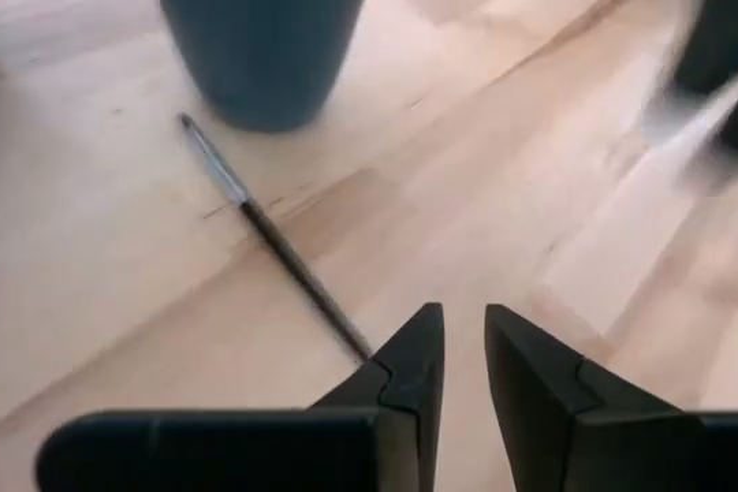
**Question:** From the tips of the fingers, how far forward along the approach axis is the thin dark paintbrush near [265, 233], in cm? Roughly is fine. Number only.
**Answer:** 8

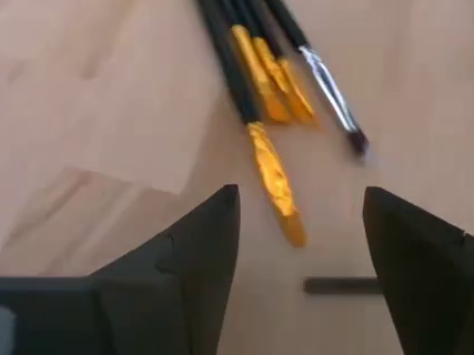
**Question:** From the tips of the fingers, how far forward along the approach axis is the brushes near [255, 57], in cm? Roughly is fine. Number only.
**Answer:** 5

